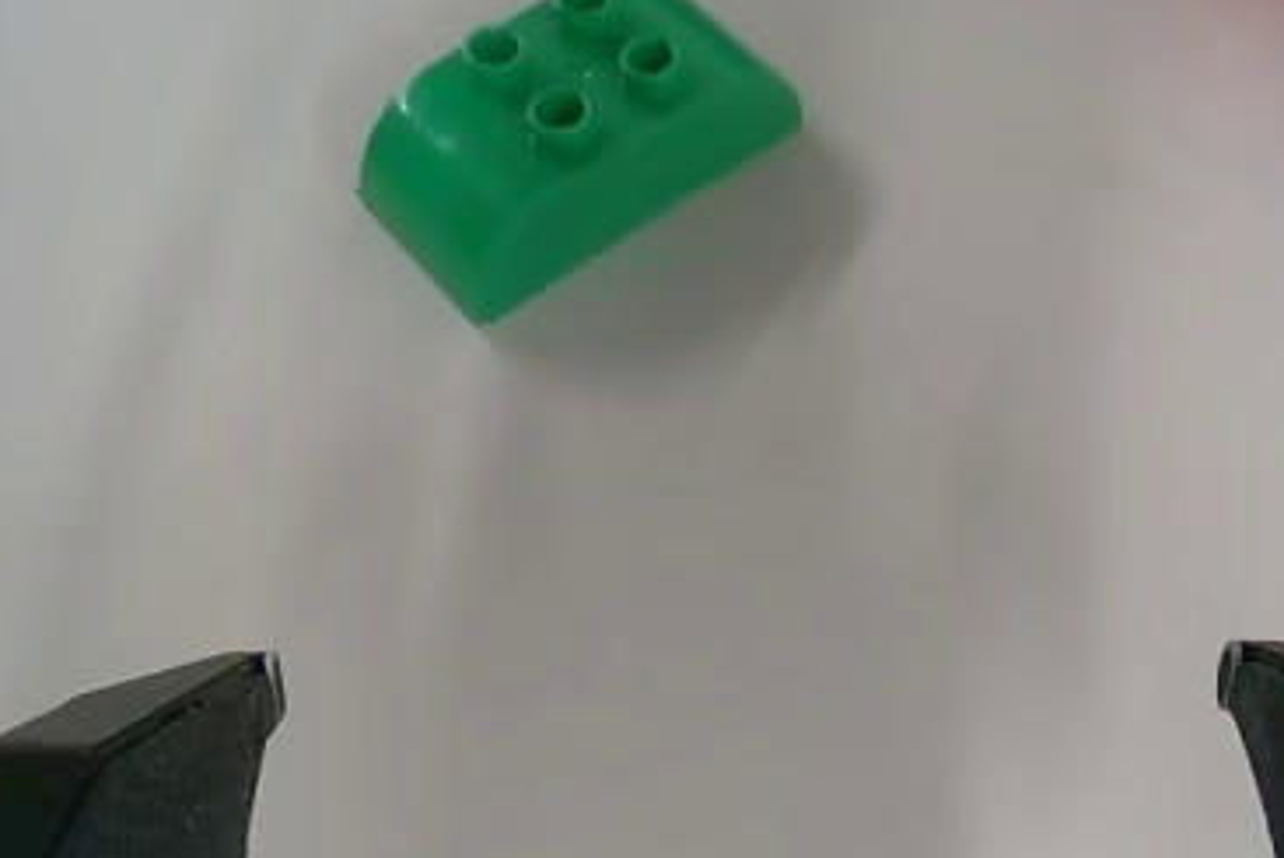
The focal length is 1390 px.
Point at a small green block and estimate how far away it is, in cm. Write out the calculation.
Location: (579, 117)
Edge pixels: (393, 234), (719, 29)
Size in pixels = √((719 − 393)² + (234 − 29)²) = 385 px
True size ≈ 5.7 cm
Distance from the camera = focal length × true size ÷ size in pixels = 1390 × 5.7 ÷ 385 = 20.6 cm
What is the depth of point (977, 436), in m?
0.200
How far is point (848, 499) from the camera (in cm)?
19.7
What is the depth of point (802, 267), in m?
0.213
